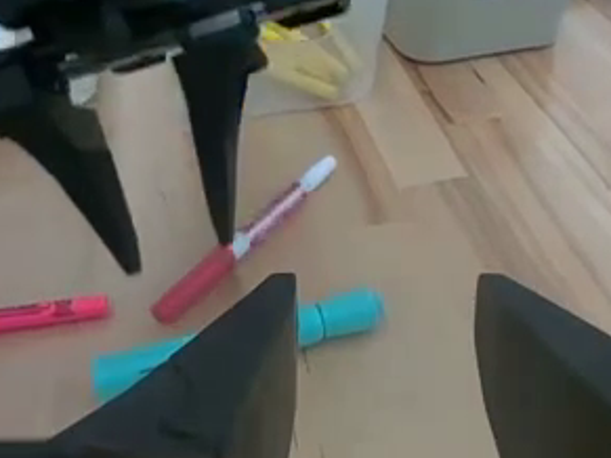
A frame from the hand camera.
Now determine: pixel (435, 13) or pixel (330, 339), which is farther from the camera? pixel (435, 13)
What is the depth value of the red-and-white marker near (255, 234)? 0.339 m
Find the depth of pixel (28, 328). 0.304 m
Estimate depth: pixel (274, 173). 0.379 m
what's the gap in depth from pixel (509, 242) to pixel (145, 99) 0.104 m
